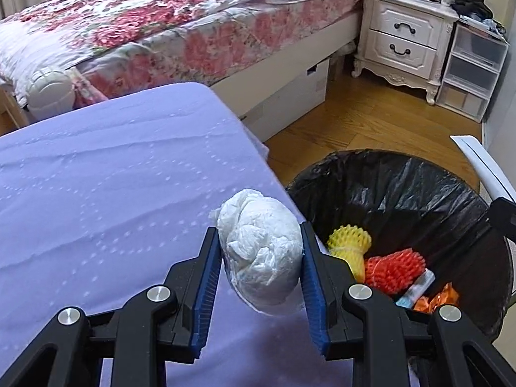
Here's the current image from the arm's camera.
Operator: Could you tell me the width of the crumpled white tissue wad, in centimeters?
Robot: 2.9 cm
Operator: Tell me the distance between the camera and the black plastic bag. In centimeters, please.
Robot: 35.2 cm
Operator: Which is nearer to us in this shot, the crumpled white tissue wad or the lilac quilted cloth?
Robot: the crumpled white tissue wad
